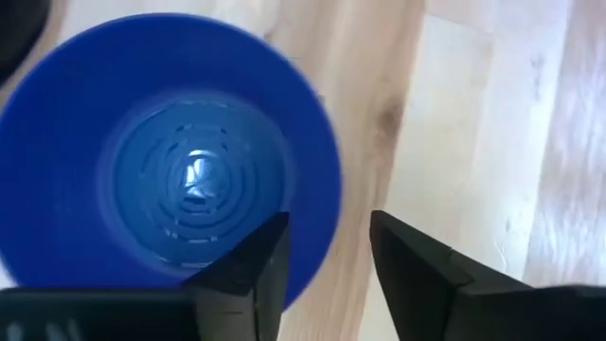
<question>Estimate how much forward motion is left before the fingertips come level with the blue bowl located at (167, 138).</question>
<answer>~0.044 m</answer>
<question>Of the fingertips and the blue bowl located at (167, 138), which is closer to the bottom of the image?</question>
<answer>the fingertips</answer>
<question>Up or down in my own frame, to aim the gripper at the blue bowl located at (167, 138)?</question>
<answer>up</answer>
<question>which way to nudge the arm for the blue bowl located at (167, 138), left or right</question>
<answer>left</answer>
